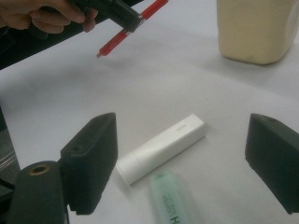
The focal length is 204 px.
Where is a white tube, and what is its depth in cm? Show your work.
Position in the image: (162, 146)
Edges: (120, 175), (202, 121)
Size in pixels = sqrt((202 - 120)**2 + (175 - 121)**2) = 98 px
True size ~ 8.7 cm
Distance = focal length * true size / size in pixels = 204 * 8.7 / 98 = 18.1 cm
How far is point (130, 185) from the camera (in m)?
0.182
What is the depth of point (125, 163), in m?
0.172
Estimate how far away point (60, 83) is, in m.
0.342
